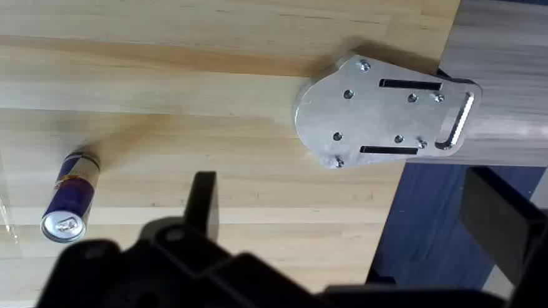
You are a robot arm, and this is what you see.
The can has a width of 4.7 cm.
